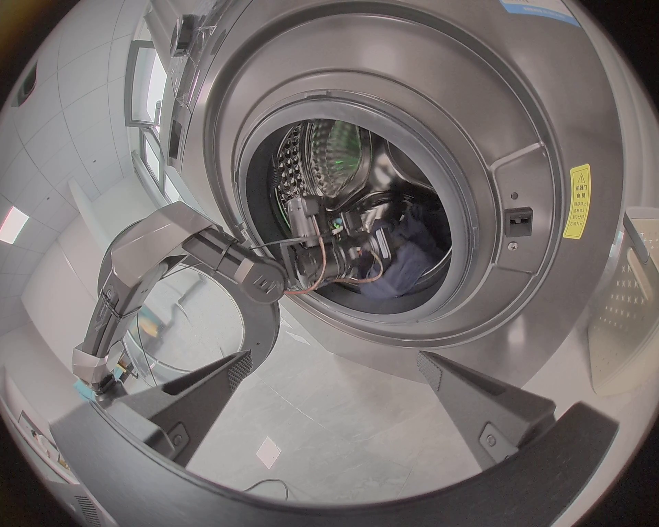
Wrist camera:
I'm checking: the spot at pixel column 458, row 243 further than 9.9 centimetres from the camera?
Answer:
Yes.
I'm checking: the spot at pixel column 349, row 333 further than 20 centimetres from the camera?
Answer:
Yes.
I'm checking: the spot at pixel column 477, row 273 further than 21 centimetres from the camera?
Answer:
No.
I'm checking: the spot at pixel column 342, row 360 further than 30 centimetres from the camera?
Answer:
Yes.
I'm checking: the spot at pixel column 471, row 245 further than 18 centimetres from the camera?
Answer:
No.
I'm checking: the spot at pixel column 244, row 234 further than 20 centimetres from the camera?
Answer:
Yes.
What's the camera's distance to the spot at pixel column 227, row 149?
Answer:
19.4 centimetres.
